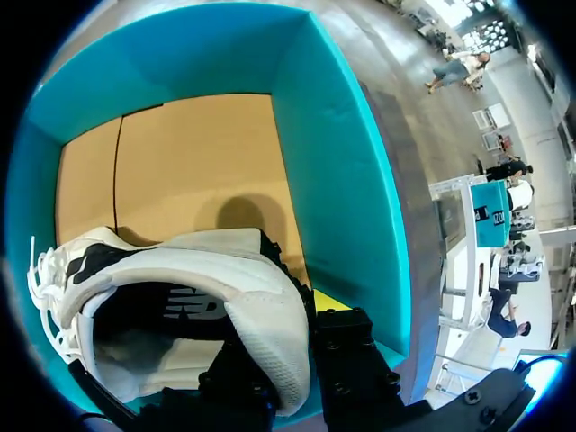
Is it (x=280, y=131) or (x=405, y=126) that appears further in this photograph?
(x=405, y=126)

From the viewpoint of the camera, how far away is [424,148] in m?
1.680

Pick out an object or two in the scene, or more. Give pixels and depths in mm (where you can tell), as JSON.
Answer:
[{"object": "raw brown cardboard floor", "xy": [180, 161], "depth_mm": 168}, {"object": "white sneaker", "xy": [180, 271], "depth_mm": 70}, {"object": "loose laces", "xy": [44, 289]}]

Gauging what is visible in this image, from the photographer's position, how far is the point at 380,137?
0.092 meters

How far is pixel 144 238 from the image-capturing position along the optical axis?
14.7cm

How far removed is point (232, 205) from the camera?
18.7 centimetres

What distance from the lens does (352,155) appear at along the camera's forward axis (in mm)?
107

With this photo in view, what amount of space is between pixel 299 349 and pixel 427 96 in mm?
3461

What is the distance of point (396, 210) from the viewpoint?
0.091 metres

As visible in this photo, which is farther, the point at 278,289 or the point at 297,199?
the point at 297,199

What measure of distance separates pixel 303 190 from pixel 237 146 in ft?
0.306

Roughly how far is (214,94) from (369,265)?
251mm

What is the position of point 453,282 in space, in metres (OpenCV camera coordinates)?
(1.666, 0.666, 1.496)

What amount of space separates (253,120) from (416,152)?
33.3 centimetres

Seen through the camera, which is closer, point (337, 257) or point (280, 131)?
point (337, 257)

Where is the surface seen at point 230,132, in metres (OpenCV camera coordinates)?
(-0.080, -0.102, 0.191)

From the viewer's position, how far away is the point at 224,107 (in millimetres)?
188

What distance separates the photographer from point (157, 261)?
2.74 inches
